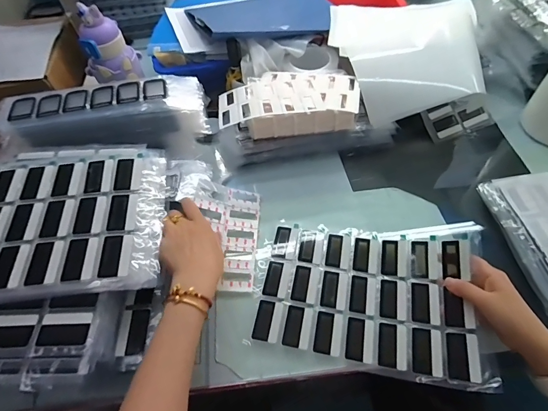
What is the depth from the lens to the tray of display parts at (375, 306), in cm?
46.1
